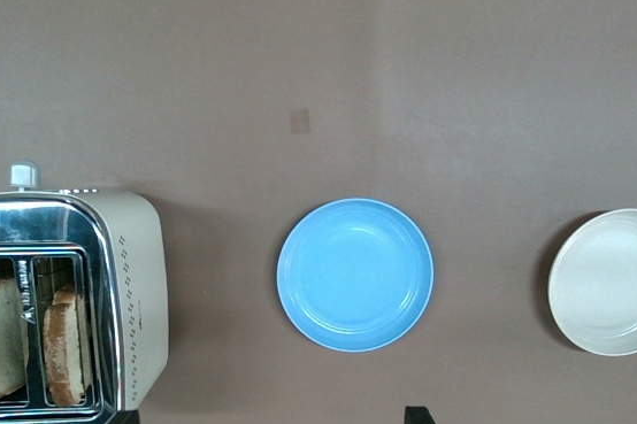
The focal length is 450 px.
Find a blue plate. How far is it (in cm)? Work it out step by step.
Location: (354, 275)
Edges: (299, 330), (410, 220)
Span in pixels = sqrt((410 - 299)**2 + (330 - 220)**2) = 156 px
True span ~ 19.8 cm
Depth = focal length * true span / span in pixels = 450 * 19.8 / 156 = 57.1 cm
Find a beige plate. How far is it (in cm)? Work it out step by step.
Location: (613, 282)
Edges: (607, 212), (607, 355)
Span in pixels = 355 - 212 = 143 px
True span ~ 19.4 cm
Depth = focal length * true span / span in pixels = 450 * 19.4 / 143 = 61.0 cm
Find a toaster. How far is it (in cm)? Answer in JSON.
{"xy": [135, 302], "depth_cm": 44.4}
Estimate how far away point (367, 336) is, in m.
0.583
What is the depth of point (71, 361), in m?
0.386
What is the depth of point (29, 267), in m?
0.389
